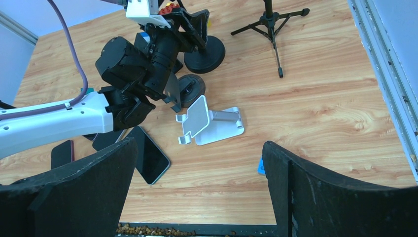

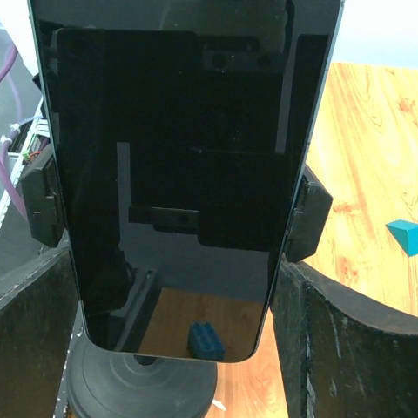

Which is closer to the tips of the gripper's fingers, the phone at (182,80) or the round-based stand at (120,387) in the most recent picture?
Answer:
The phone.
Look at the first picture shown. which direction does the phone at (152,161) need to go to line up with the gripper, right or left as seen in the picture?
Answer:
Right.
